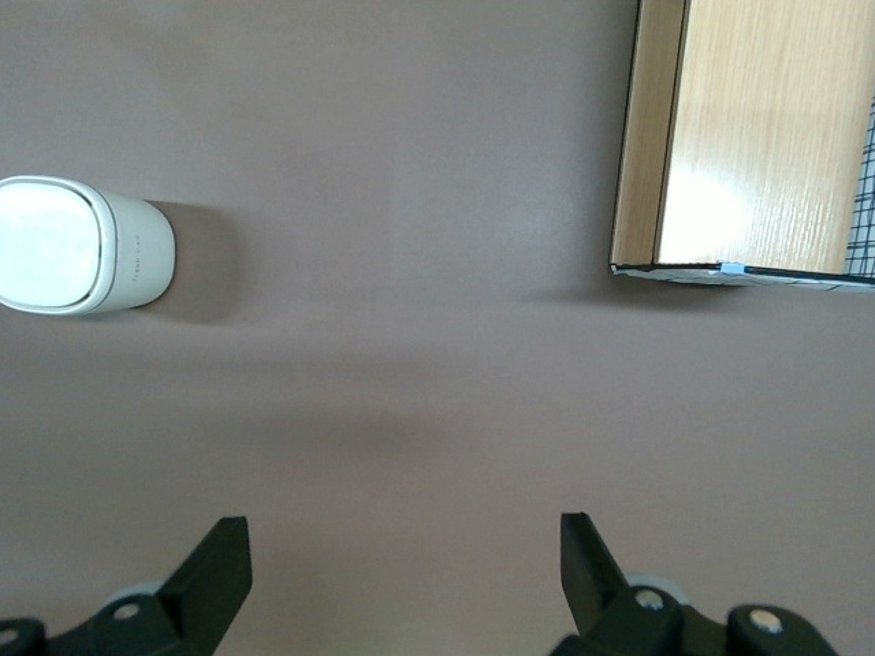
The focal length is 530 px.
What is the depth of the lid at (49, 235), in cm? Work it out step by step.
Physical span ≈ 11.7 cm
Opposite edges: (49, 182), (49, 305)
Span in the image = 305 - 182 = 123 px
Distance = focal length · physical span / span in the image = 530 · 11.7 / 123 = 50.4 cm
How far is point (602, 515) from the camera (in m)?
0.63
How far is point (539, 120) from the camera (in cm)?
57.8
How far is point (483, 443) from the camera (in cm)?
62.7
